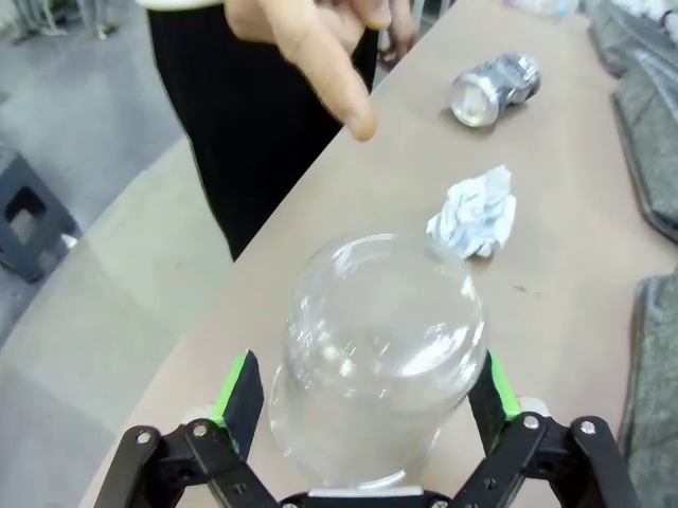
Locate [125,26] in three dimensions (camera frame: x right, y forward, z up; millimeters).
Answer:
(-1888, 2509, 2019)

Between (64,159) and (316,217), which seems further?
(64,159)

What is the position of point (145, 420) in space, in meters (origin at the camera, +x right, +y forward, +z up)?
(-0.105, 0.174, -0.086)

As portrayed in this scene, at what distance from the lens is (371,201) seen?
0.264 meters

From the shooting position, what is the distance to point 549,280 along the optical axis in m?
0.237

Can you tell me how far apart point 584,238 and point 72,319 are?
145.9cm

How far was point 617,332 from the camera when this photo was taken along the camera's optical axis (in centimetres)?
21.7

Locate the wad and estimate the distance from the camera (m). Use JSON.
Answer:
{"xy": [474, 212], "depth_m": 0.225}

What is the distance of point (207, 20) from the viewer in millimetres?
308

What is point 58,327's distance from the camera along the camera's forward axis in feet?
3.598

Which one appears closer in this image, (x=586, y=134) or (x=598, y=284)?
(x=598, y=284)

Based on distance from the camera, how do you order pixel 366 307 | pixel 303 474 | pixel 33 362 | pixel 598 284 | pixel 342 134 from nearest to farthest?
pixel 366 307, pixel 303 474, pixel 598 284, pixel 342 134, pixel 33 362

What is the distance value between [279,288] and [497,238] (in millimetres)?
136

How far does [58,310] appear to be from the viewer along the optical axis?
113.4 centimetres

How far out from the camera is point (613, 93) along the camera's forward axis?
1.349 feet

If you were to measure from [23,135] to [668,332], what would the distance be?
109.08 inches

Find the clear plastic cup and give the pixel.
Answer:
(376,339)

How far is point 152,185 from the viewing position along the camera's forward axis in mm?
1486

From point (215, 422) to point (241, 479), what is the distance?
0.078ft
